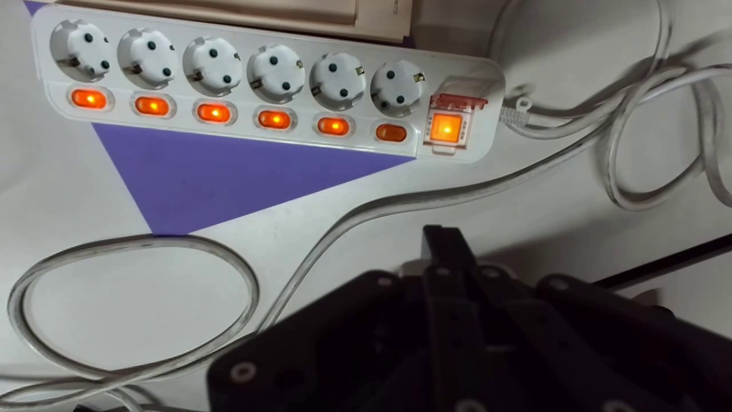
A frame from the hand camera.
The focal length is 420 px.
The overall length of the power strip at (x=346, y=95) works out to 31.3 centimeters.
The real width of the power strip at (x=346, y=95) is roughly 7.3 centimeters.
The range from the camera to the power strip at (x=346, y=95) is 30.9 centimeters.
